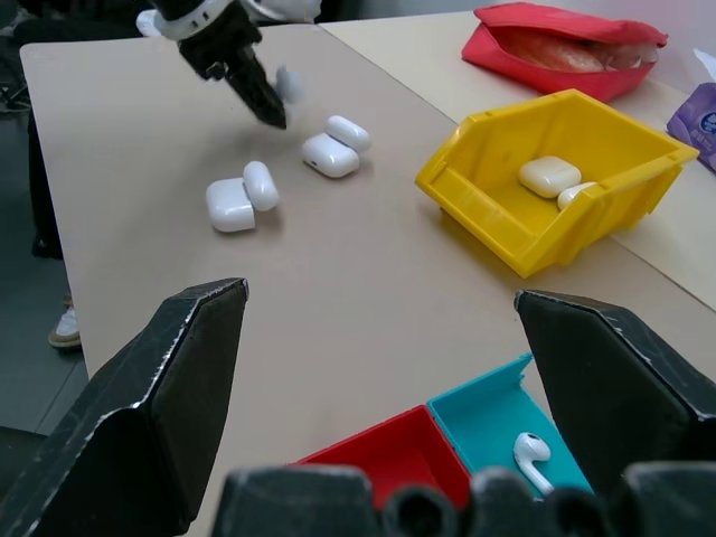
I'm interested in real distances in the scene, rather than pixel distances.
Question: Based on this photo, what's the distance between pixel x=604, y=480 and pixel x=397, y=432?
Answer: 13.7 cm

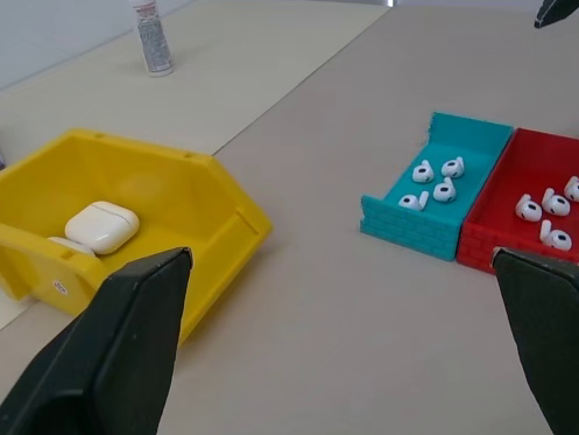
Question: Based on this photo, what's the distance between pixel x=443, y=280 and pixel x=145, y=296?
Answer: 26.0 cm

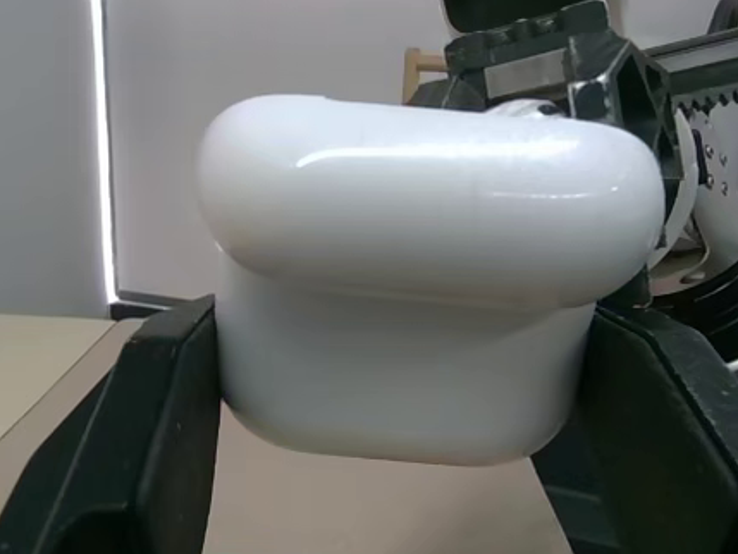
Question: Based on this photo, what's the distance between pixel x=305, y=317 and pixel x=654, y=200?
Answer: 4.3 cm

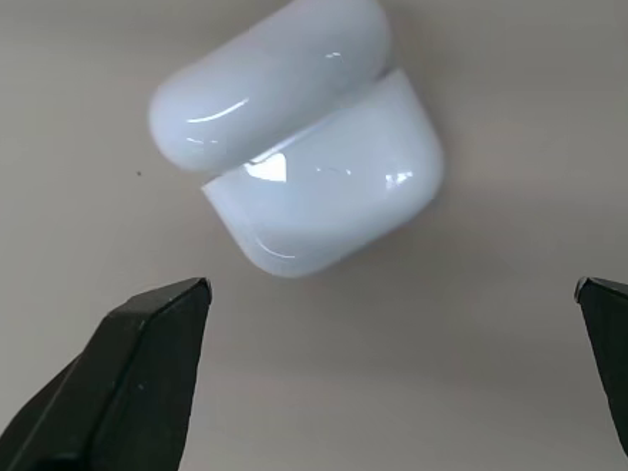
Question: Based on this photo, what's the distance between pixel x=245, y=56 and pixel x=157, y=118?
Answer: 2.1 cm

